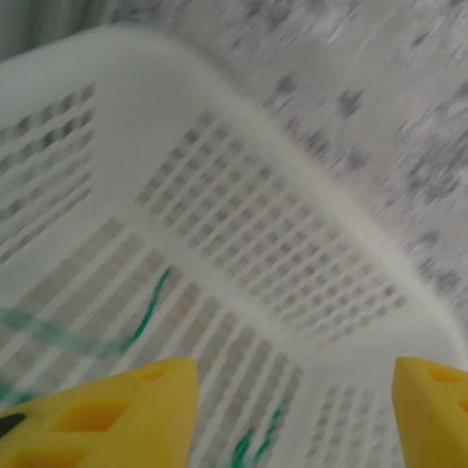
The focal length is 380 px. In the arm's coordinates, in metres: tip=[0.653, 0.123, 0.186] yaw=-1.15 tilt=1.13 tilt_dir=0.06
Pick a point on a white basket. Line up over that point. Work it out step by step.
White basket: pixel (123, 166)
Where the gripper would land: (119, 426)
Offset right in the image: about -0.039 m
Offset up in the image: about 0.129 m
Image right, in the arm's axes = (cos(yaw), sin(yaw)) = (cos(-1.15), sin(-1.15)) = (0.408, -0.913)
Image up, in the arm's axes = (-sin(yaw), cos(yaw)) = (0.913, 0.408)
Move = offset right * image right + offset up * image up = -0.039 * (0.408, -0.913) + 0.129 * (0.913, 0.408) = (0.102, 0.088) m
Goal = tip + move = (0.653, 0.123) + (0.102, 0.088) = (0.755, 0.211) m
Distance to move = sqrt(0.102^2 + 0.088^2) = 0.135 m
Lined up already (within 0.02 m)? 0.135 >= 0.02, so no
